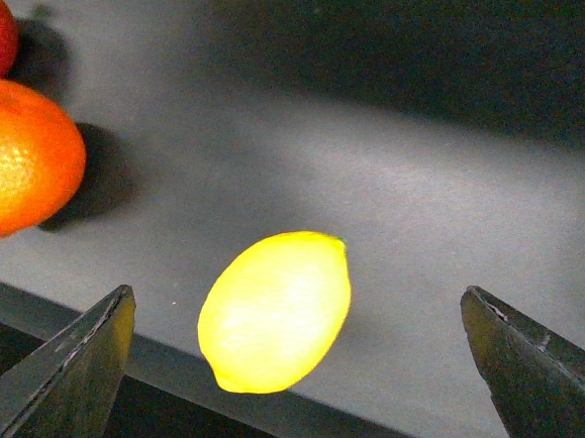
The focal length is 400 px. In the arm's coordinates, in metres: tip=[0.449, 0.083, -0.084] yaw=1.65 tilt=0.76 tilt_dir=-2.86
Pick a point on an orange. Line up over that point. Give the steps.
Orange: at (11, 149)
Where the gripper would land: (311, 301)
Offset right in the image ~ -0.151 m
Offset up in the image ~ 0.072 m
Image right, in the arm's axes = (cos(yaw), sin(yaw)) = (cos(1.65), sin(1.65)) = (-0.079, 0.997)
Image up, in the arm's axes = (-sin(yaw), cos(yaw)) = (-0.997, -0.079)
Move = offset right * image right + offset up * image up = -0.151 * (-0.079, 0.997) + 0.072 * (-0.997, -0.079) = (-0.060, -0.156) m
New position = tip + move = (0.449, 0.083) + (-0.060, -0.156) = (0.389, -0.073) m
Distance to move = sqrt((-0.060)**2 + (-0.156)**2) = 0.167 m
Already lined up (within 0.02 m)? 0.167 >= 0.02, so no
